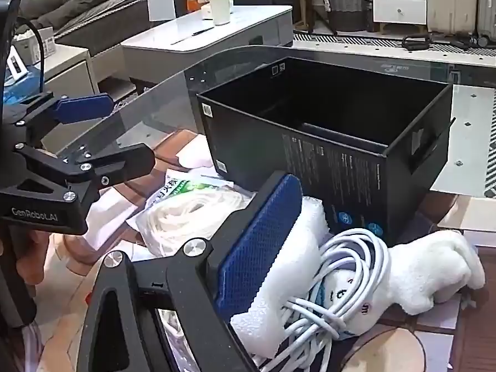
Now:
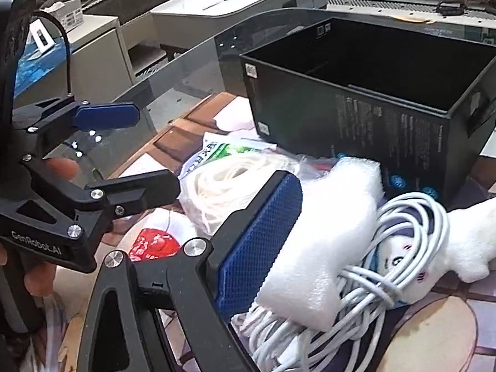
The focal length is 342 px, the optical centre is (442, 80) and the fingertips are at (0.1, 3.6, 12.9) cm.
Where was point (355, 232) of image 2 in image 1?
[295, 265]
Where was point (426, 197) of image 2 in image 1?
[368, 233]
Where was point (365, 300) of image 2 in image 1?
[308, 331]
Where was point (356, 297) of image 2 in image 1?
[300, 327]
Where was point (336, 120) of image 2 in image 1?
[284, 159]
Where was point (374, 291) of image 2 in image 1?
[317, 322]
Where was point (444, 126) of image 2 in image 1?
[380, 165]
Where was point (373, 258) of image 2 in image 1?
[319, 290]
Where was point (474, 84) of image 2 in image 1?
[415, 122]
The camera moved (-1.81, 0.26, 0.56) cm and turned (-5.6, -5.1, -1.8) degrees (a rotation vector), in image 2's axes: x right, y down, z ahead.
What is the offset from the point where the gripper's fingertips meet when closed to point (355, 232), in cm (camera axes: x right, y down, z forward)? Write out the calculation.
In image 1: (295, 265)
Lens distortion: too large to triangulate
Depth by eye ≈ 13.5 cm
Right of the camera ≈ -3.8 cm
Down from the camera ≈ 6.6 cm
From the fingertips = (right, down, depth) - fingertips = (-3.8, 6.6, 13.5) - (0.1, 3.6, 12.9) = (-3.9, 3.0, 0.6) cm
Would closing now pinch that exact spot? no
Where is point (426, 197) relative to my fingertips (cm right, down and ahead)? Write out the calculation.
In image 1: (368, 233)
Lens distortion: too large to triangulate
Depth by eye ≈ 16.6 cm
Right of the camera ≈ -0.8 cm
Down from the camera ≈ 5.9 cm
From the fingertips = (right, down, depth) - fingertips = (-0.8, 5.9, 16.6) - (0.1, 3.6, 12.9) = (-0.9, 2.3, 3.7) cm
Would closing now pinch that exact spot? no
